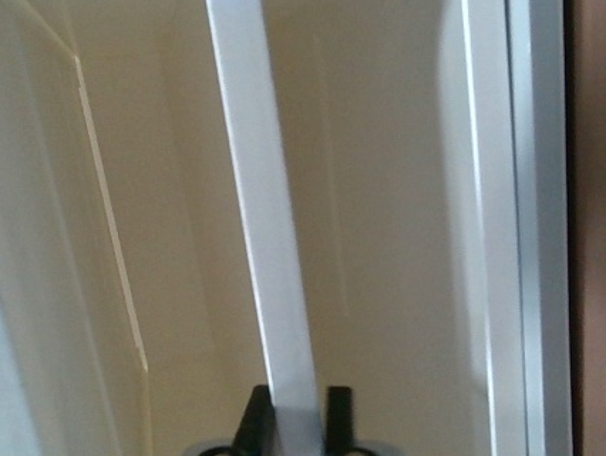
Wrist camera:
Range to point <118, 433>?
9.5 inches.
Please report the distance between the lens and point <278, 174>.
5.0 inches.
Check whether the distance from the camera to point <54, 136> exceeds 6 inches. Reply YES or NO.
YES.
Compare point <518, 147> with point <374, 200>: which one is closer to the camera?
Point <518, 147>.
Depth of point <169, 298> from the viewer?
18.3 inches.
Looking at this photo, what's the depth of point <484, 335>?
6.9 inches.
